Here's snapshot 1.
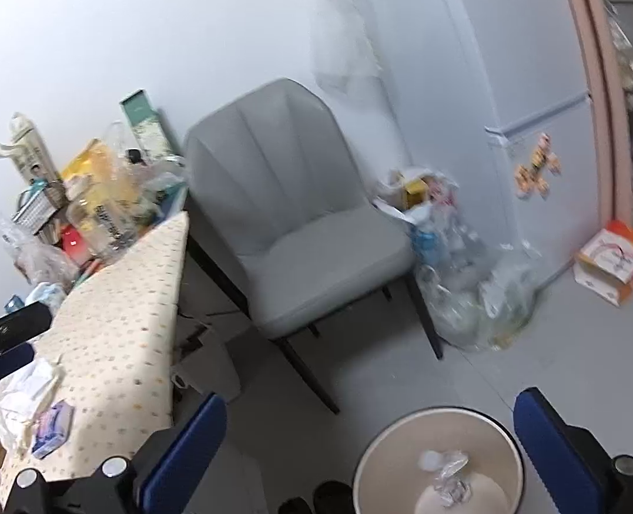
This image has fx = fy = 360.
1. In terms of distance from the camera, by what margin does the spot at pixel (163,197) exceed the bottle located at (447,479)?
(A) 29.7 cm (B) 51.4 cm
(B)
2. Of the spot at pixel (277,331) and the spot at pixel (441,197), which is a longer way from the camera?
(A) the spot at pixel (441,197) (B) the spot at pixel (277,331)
(A)
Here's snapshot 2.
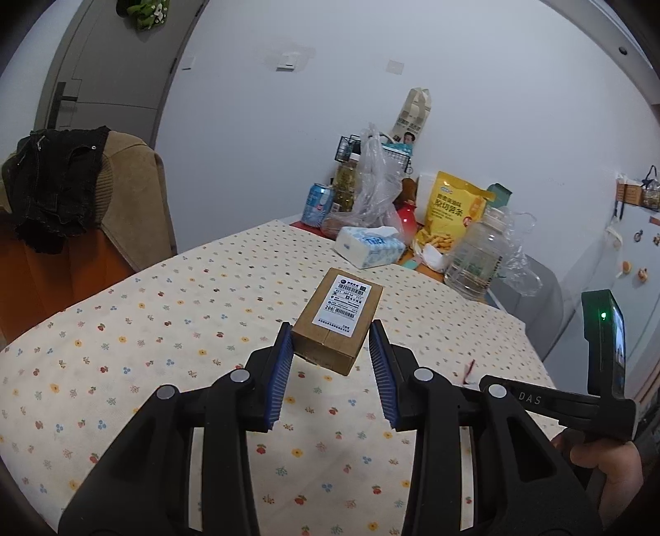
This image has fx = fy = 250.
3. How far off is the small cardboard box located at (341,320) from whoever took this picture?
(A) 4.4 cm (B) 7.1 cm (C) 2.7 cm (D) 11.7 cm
(D)
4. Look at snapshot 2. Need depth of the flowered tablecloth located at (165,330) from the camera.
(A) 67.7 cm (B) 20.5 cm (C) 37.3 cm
(B)
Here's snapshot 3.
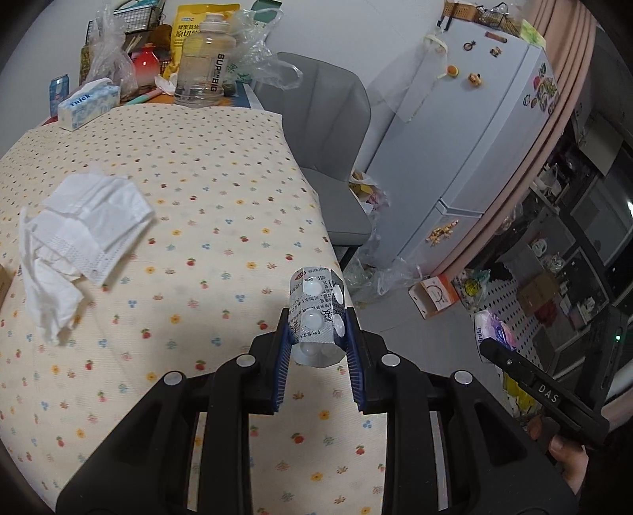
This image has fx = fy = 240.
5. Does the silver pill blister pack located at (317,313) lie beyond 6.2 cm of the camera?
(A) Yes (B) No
(A)
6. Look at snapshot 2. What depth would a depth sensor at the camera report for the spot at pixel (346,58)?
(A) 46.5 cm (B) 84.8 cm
(B)
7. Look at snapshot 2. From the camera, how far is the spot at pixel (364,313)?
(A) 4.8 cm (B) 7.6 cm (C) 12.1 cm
(C)
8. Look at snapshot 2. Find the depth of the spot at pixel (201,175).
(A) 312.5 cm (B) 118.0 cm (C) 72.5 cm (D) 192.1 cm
(B)
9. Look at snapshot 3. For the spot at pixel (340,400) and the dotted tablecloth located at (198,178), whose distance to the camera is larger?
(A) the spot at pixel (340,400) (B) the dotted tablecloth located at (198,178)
(B)
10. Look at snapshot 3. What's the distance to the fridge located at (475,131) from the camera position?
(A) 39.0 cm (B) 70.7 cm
(B)
